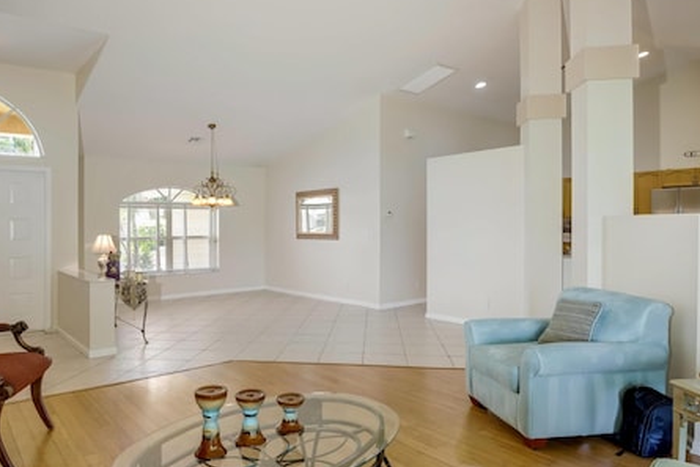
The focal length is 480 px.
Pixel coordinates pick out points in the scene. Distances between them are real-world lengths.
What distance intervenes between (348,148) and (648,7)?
4183 millimetres

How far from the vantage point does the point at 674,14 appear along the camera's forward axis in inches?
201

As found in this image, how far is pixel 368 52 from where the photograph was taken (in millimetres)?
5853

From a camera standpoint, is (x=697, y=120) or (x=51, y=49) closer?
(x=51, y=49)

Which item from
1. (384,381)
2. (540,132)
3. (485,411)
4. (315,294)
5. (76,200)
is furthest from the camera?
(315,294)

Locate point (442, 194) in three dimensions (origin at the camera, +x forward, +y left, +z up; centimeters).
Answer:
(678, -125, 54)

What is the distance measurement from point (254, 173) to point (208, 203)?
2.74 meters

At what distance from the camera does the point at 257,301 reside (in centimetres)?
819

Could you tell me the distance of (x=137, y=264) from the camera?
8109 mm

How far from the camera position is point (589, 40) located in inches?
147

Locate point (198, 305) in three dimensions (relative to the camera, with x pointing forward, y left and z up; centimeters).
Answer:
(770, 248, -118)

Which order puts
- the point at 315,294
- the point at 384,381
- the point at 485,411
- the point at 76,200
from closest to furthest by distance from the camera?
the point at 485,411 → the point at 384,381 → the point at 76,200 → the point at 315,294

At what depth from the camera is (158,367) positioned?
4.35 m

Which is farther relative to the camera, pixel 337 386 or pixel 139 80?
pixel 139 80

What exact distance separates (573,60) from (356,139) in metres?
4.13

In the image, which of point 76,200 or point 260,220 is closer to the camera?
point 76,200

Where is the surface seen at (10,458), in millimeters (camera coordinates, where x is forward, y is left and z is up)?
(2552, 1907, -1262)

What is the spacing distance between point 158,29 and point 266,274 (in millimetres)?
5685

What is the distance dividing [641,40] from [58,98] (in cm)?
704

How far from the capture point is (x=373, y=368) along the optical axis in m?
4.46

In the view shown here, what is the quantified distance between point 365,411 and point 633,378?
1.69 metres

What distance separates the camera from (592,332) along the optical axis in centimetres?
308

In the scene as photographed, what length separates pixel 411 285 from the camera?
7.97m
